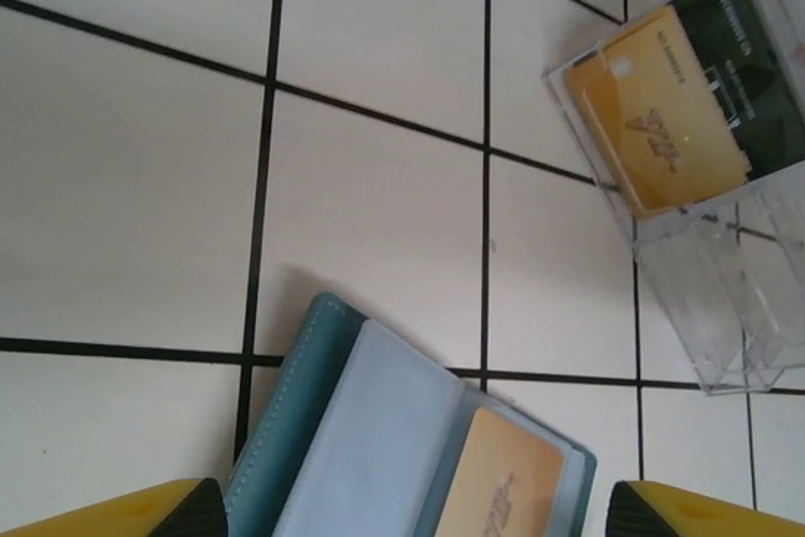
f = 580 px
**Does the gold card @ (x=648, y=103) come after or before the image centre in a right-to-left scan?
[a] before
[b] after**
[a] before

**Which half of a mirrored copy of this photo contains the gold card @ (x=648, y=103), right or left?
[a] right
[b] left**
[b] left

